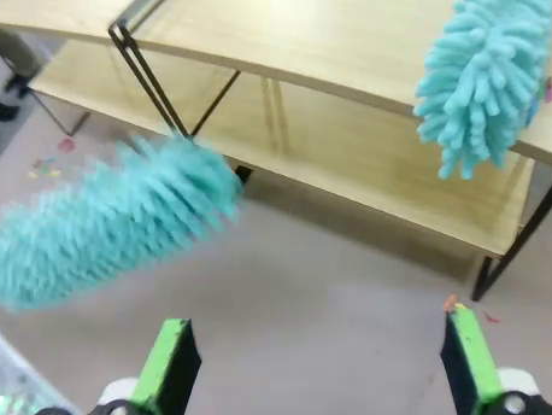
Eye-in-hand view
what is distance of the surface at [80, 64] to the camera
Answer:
68.7 centimeters
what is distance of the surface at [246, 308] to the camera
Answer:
60.1 centimeters
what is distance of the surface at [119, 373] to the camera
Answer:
59.3 centimeters
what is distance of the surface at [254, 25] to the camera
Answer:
35.9 centimeters
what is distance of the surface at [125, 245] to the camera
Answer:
35.5 centimeters
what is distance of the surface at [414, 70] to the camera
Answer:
30.2 centimeters
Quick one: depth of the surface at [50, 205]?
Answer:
35.9 centimeters
